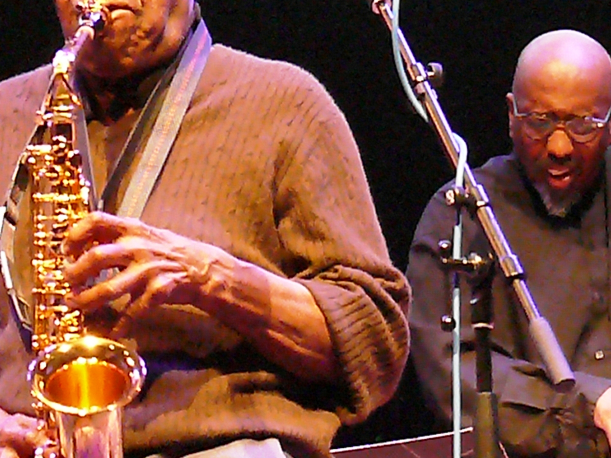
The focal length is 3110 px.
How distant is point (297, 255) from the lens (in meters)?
4.69

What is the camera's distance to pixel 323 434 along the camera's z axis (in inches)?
179

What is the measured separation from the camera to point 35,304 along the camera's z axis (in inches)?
175

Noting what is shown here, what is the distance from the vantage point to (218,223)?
4.63 meters

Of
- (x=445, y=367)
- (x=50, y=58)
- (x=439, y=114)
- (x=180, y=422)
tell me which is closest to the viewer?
(x=180, y=422)

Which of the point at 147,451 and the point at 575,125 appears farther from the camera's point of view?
the point at 575,125

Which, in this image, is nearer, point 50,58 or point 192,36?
point 192,36

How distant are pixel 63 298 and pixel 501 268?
84 cm

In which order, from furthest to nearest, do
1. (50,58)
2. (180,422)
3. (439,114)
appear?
(50,58), (439,114), (180,422)

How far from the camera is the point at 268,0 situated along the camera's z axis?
892cm

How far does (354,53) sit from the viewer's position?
896 cm

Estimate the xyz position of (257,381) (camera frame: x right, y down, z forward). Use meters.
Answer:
(-0.07, 0.22, 4.48)

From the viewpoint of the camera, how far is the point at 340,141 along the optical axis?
4821 millimetres

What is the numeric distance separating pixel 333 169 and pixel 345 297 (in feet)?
0.98

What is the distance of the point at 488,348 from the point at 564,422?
2083mm

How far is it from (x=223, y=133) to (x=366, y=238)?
0.90 ft

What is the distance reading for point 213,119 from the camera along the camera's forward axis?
4807mm

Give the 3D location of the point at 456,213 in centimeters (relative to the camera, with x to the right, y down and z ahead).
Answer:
(25, -3, 509)

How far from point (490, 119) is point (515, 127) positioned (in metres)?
1.46

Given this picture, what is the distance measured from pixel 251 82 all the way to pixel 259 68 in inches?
2.7

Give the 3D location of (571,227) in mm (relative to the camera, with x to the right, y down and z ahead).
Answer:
(627, -3, 7319)

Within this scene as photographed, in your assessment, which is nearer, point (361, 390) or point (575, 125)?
point (361, 390)

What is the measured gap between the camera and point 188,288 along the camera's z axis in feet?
13.7
